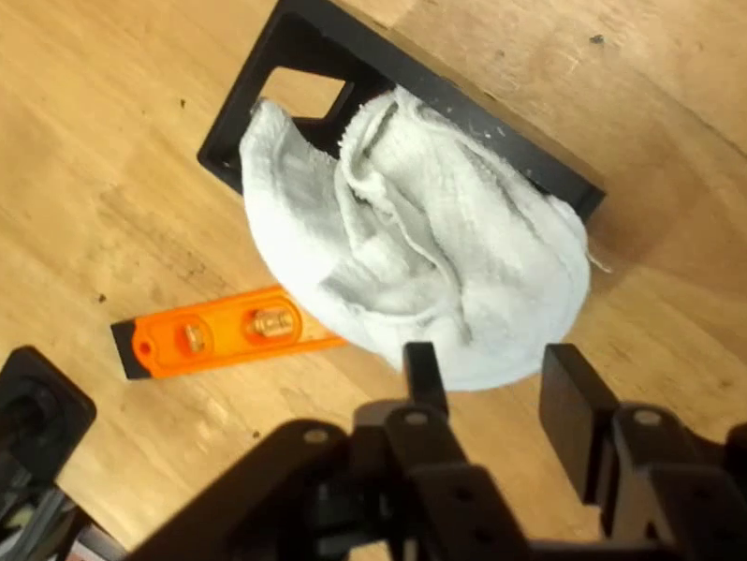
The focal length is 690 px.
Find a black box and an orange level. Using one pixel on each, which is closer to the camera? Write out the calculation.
Black box: pixel (448, 109), depth: about 23.3 cm
Orange level: pixel (215, 332), depth: about 41.9 cm
Depths: 23.3 < 41.9
Closer: black box
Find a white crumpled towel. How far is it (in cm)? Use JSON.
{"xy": [420, 225], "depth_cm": 25.7}
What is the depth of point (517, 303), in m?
0.23
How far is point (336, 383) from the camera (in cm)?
42.0
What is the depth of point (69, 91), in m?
0.43
